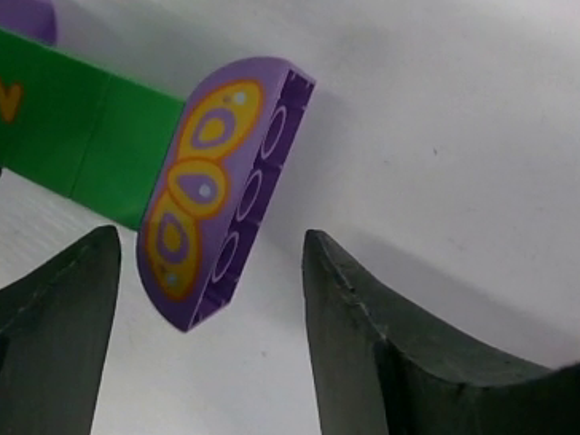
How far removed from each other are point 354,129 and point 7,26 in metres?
0.099

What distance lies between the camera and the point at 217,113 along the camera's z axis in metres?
0.132

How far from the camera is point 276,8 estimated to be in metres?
0.175

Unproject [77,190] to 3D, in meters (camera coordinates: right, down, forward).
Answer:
(-0.050, -0.006, 0.142)

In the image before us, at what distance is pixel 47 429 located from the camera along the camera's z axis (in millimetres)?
92

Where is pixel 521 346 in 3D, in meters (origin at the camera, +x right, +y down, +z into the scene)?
(0.066, 0.037, 0.190)

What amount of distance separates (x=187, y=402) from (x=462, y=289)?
98mm

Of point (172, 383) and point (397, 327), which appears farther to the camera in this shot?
point (172, 383)

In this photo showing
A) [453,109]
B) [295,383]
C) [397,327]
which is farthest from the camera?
[295,383]

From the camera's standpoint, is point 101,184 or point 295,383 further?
point 295,383

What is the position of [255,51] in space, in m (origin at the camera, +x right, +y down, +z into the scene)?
(-0.010, -0.048, 0.179)

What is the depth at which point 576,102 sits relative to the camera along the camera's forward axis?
0.558 feet

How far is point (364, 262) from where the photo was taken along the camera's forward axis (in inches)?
7.52

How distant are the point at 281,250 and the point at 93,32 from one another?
89 millimetres

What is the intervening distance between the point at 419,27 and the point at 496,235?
0.062 meters

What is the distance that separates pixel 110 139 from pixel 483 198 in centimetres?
10.4

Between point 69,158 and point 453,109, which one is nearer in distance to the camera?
point 69,158

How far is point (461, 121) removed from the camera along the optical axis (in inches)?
6.92

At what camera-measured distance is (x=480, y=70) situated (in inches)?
6.75

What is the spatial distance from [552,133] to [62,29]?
147mm

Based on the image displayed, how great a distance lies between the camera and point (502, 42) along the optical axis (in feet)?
0.554

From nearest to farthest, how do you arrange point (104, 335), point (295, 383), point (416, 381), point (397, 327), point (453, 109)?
point (416, 381)
point (397, 327)
point (104, 335)
point (453, 109)
point (295, 383)

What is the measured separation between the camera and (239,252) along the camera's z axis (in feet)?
0.486
